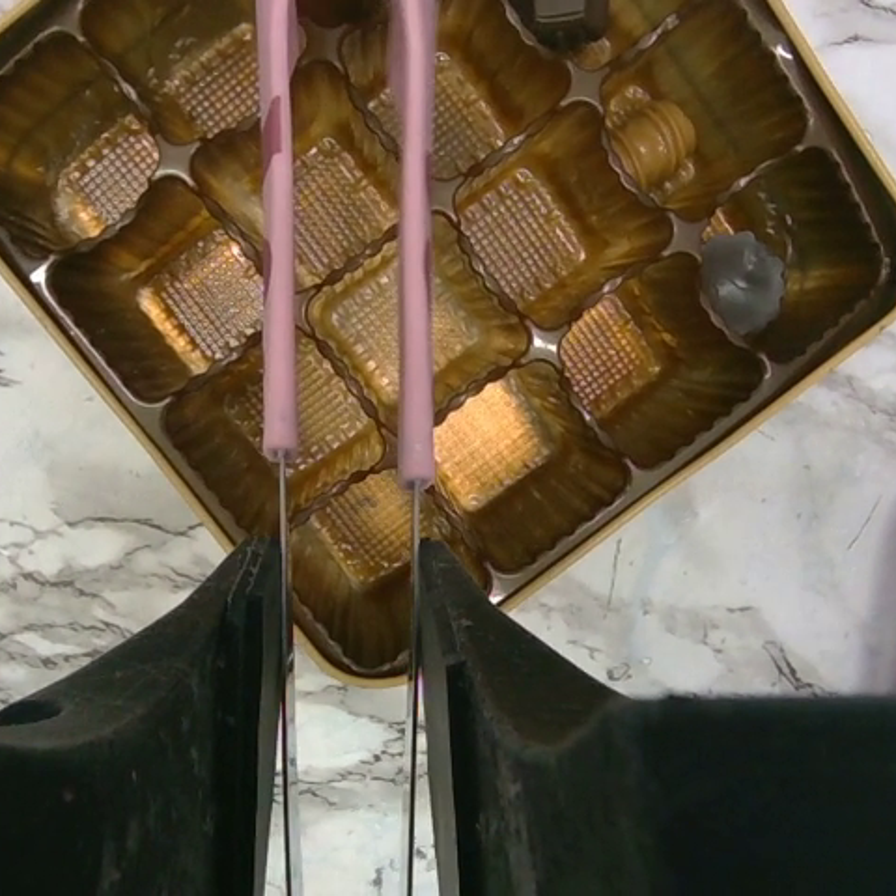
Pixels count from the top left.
**Question:** If a flashlight at the pink tweezers seen at 277,280 were aimed straight at the brown chocolate seen at 663,135, which way across the photo would its beam point, right or left?
**Answer:** Right.

**Question:** Turn this picture through a half turn: is the square gold gridded box seen at 79,159 then on the left or right of it?
**Answer:** Right.

**Question:** Suppose something hits the pink tweezers seen at 277,280 on the side opposite the brown chocolate seen at 663,135. Does the pink tweezers seen at 277,280 move left or right in the image?
**Answer:** Right.

**Question:** Reading the photo row by row from the bottom, which of the pink tweezers seen at 277,280 or the brown chocolate seen at 663,135 would you reach first?
**Answer:** The pink tweezers.

